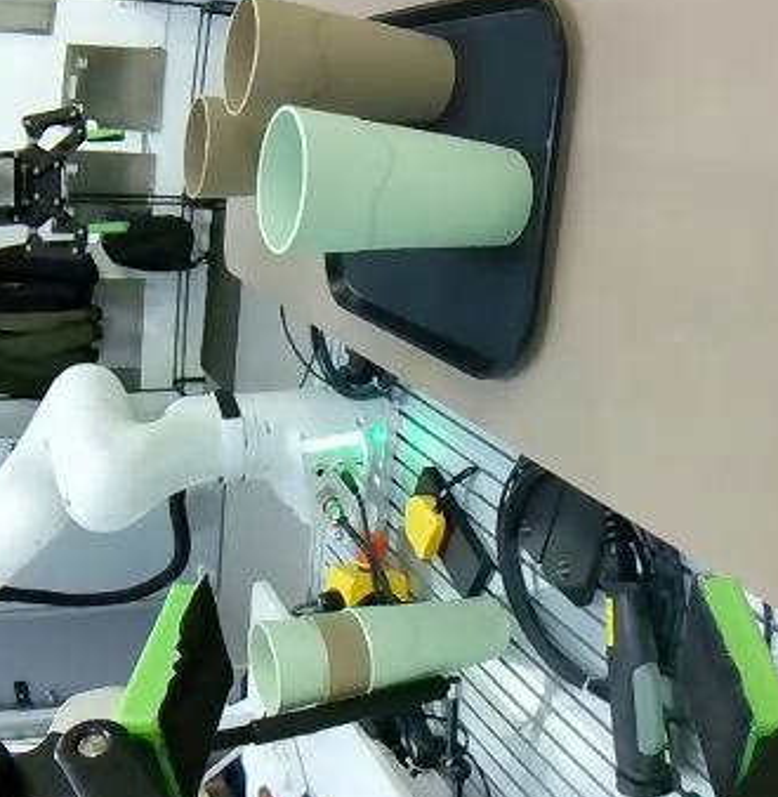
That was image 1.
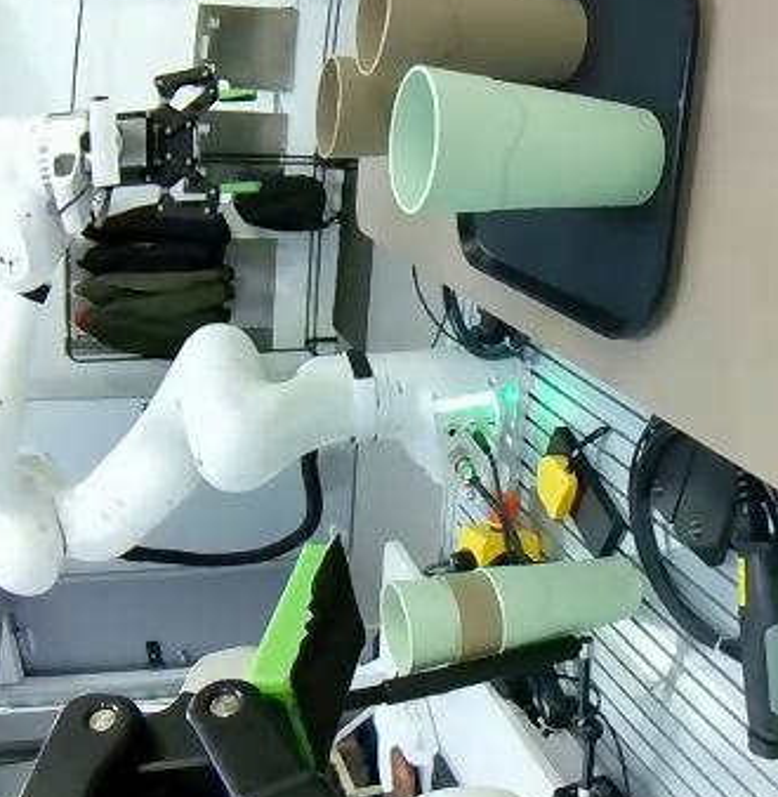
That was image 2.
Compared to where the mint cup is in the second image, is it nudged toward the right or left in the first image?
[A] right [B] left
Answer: B
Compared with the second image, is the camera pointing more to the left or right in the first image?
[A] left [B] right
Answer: B
